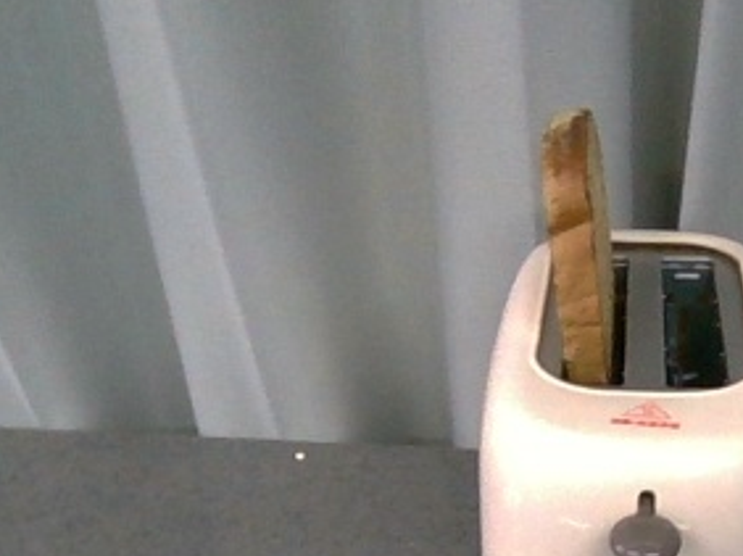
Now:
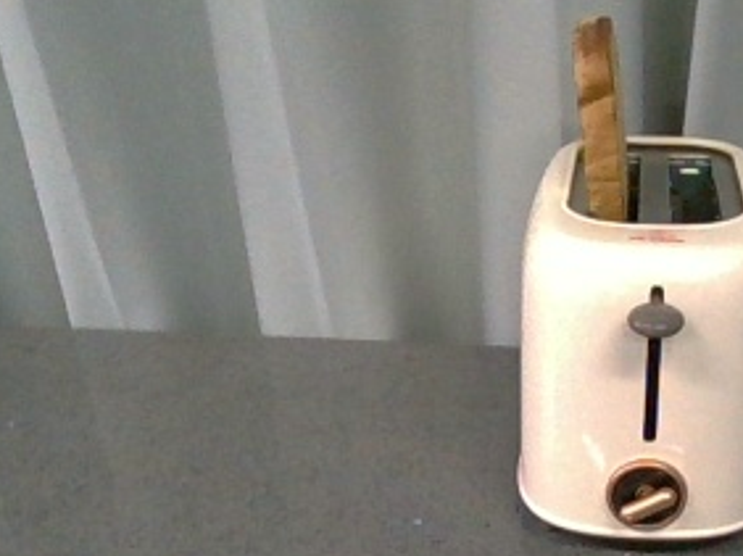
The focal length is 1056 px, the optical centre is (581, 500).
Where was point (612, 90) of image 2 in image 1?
[590, 212]
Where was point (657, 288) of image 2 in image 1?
[647, 493]
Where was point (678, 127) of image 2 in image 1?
[674, 209]
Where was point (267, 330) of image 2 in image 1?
[203, 430]
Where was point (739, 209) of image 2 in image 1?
out of view
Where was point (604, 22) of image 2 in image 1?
[581, 121]
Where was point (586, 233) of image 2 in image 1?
[559, 411]
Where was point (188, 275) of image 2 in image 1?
[111, 366]
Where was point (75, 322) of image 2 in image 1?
out of view
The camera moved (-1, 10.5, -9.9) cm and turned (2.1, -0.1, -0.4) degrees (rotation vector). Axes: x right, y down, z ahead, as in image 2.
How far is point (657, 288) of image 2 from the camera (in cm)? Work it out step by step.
Match in image 1: (647, 493)
Lens distortion: small
Corrected for the turn = (647, 493) rotated by (-2.1, 0.1, 0.4) degrees = (649, 532)
Shift in y = 532 − 288 = 244 px
Pixels from centre = 532 − 500 = 32 px
Depth = (focal length × move down − pixels from centre × move ahead) ÷ shift = (1056 × 10.5 − 32 × (-9.9)) ÷ 244 = (11088 − (-316.8)) ÷ 244 = 11404.8 ÷ 244 = 46.7 cm
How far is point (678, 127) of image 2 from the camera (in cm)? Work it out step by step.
Match in image 1: (674, 209)
Lens distortion: small
Corrected for the turn = (674, 209) rotated by (-2.1, 0.1, 0.4) degrees = (677, 251)
Shift in y = 251 − 127 = 124 px
Pixels from centre = 251 − 500 = -249 px
Depth = (focal length × move down − pixels from centre × move ahead) ÷ shift = (1056 × 10.5 − (-249) × (-9.9)) ÷ 124 = (11088 − 2465.1) ÷ 124 = 8622.9 ÷ 124 = 69.5 cm
